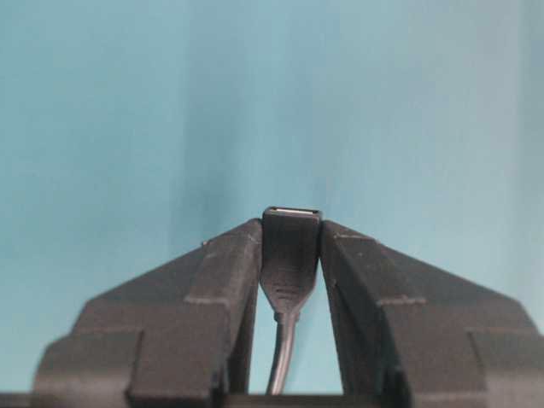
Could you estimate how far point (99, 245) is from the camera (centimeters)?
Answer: Looks like 21.3 cm.
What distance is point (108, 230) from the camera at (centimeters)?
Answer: 21.2 cm from the camera.
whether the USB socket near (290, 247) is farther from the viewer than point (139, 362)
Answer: Yes
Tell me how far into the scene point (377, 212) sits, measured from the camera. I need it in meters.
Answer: Estimated at 0.215 m.
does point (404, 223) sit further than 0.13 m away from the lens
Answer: Yes
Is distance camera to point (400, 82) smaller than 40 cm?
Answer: Yes
